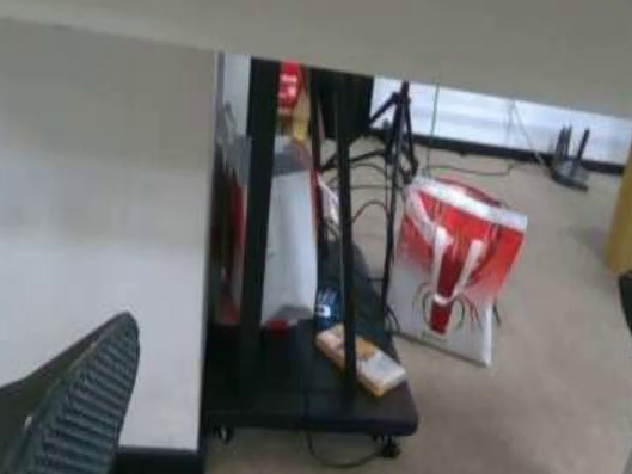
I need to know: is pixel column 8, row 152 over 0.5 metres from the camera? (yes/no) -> Yes
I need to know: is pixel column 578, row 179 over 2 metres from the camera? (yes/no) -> Yes
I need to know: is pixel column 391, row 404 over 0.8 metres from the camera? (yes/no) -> Yes
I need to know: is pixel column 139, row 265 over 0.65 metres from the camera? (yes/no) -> Yes
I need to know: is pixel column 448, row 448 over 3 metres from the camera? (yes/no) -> No
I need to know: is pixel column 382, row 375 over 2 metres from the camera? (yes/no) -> No
